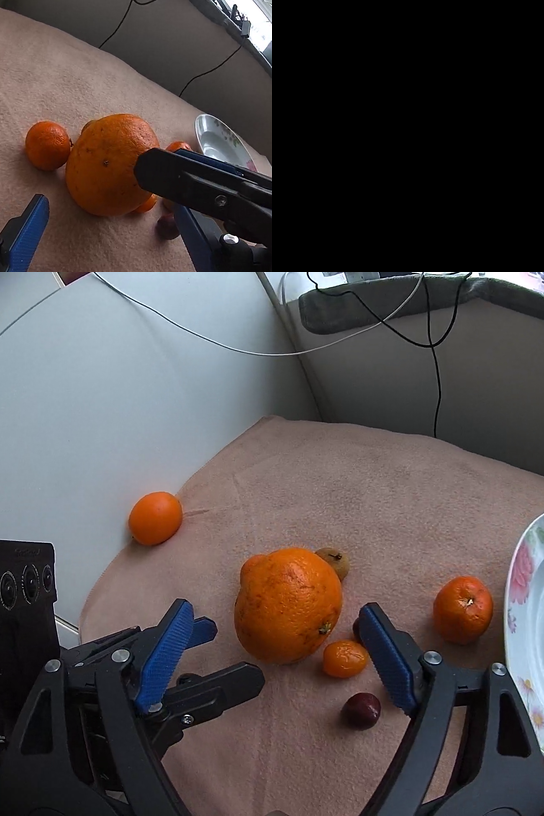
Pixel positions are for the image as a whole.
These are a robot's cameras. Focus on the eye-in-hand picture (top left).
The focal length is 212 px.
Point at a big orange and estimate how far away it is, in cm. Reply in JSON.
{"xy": [112, 164], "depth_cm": 12.2}
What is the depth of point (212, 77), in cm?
48.9
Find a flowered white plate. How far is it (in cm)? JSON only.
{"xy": [219, 141], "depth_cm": 33.1}
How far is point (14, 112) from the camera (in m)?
0.173
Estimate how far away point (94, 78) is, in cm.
26.7
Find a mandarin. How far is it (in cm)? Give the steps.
Location: (46, 145)
Opposite edges: (41, 170), (54, 121)
Size in pixels = sqrt((54 - 41)**2 + (170 - 121)**2) = 51 px
True size ~ 3.7 cm
Distance = focal length * true size / size in pixels = 212 * 3.7 / 51 = 15.4 cm
